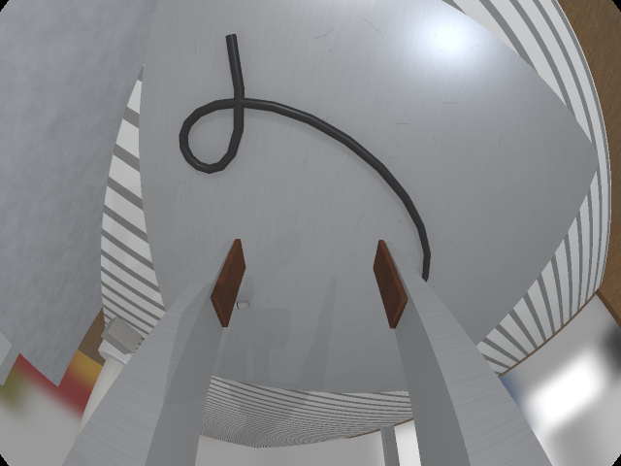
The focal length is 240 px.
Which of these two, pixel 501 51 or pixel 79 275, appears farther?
pixel 79 275

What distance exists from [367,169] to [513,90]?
123 millimetres

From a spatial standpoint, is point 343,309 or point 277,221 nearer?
point 277,221

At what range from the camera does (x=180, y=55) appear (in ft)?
0.30

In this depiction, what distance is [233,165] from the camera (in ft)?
0.43

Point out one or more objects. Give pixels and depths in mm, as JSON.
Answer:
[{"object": "block", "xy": [121, 336], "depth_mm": 218}]

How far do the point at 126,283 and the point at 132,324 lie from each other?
0.09 metres

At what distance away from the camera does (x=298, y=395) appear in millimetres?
330

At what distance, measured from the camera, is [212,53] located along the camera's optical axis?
9.5 cm

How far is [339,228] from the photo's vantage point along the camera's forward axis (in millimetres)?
155

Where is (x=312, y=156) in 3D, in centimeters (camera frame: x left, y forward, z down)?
(-0.1, 12.9, -4.3)

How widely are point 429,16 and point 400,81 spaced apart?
0.157ft

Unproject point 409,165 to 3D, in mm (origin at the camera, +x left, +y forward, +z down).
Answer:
(-60, 131, -41)

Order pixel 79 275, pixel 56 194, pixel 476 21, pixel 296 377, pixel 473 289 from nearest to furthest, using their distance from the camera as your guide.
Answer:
1. pixel 476 21
2. pixel 473 289
3. pixel 296 377
4. pixel 56 194
5. pixel 79 275

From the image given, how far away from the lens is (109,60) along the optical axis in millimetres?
290

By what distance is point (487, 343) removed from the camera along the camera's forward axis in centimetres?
26.6

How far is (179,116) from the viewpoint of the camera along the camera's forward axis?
113 millimetres

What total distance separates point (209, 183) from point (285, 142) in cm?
5.4
